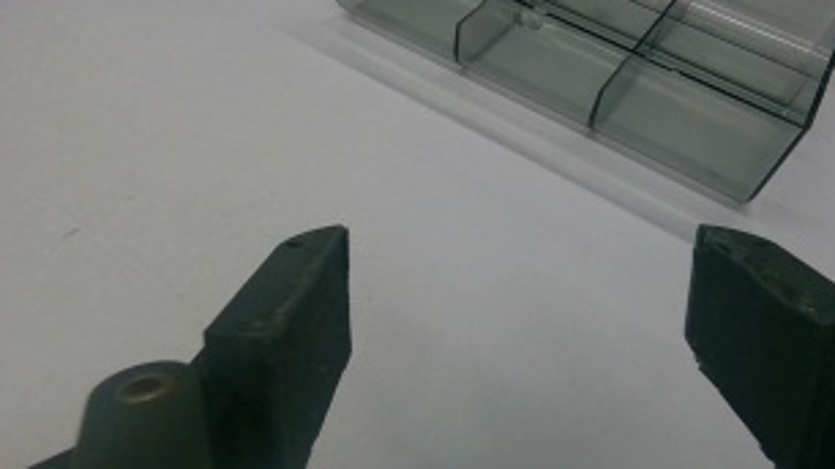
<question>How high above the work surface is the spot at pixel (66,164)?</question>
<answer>0 millimeters</answer>
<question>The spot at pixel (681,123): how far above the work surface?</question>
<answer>26 millimeters</answer>
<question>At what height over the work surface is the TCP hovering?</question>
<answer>59 millimeters</answer>
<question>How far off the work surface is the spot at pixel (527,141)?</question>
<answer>0 millimeters</answer>
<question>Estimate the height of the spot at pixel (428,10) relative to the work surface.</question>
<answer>25 millimeters</answer>
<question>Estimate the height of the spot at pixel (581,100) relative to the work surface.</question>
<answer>16 millimeters</answer>
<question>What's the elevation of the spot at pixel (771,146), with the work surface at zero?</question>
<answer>33 millimeters</answer>
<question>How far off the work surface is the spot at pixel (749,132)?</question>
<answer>34 millimeters</answer>
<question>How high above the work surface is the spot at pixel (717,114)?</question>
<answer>36 millimeters</answer>
